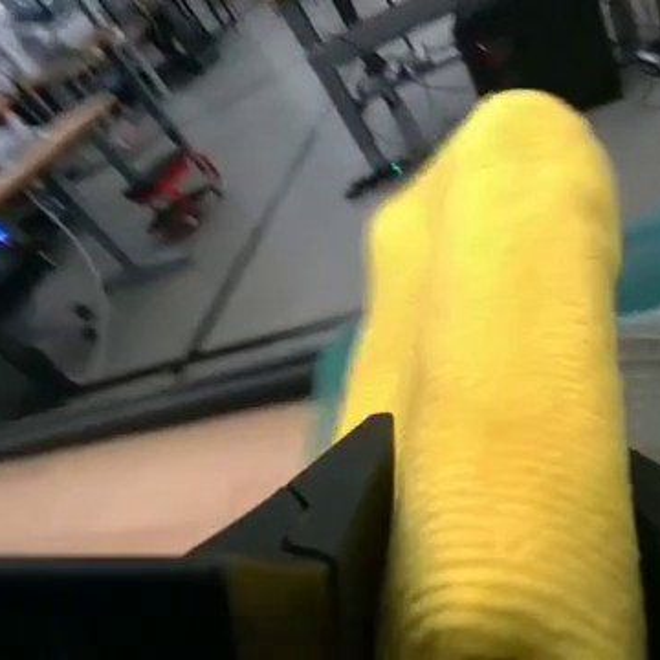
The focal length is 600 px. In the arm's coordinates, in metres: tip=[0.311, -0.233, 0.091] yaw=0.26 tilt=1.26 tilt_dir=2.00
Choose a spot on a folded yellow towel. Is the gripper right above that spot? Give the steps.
Folded yellow towel: pixel (506, 349)
Going straight down, the gripper lands at: (466, 434)
Gap right in the picture ≈ 0.016 m
Gap up in the picture ≈ -0.008 m, ignoring height (the point only appears above the landing spot because of the viewpoint)
Picture right, in the arm's axes = (cos(yaw), sin(yaw)) = (cos(0.26), sin(0.26)) = (0.966, 0.257)
Picture up, in the arm's axes = (-sin(yaw), cos(yaw)) = (-0.257, 0.966)
Move = gap right × picture right + gap up × picture up = 0.016 × (0.966, 0.257) + (-0.008) × (-0.257, 0.966) = (0.018, -0.004) m
New position = tip + move = (0.311, -0.233) + (0.018, -0.004) = (0.329, -0.237) m
Distance to move = √(0.018² + (-0.004)²) = 0.018 m
Lined up (within 0.02 m)? 0.018 < 0.02, so yes
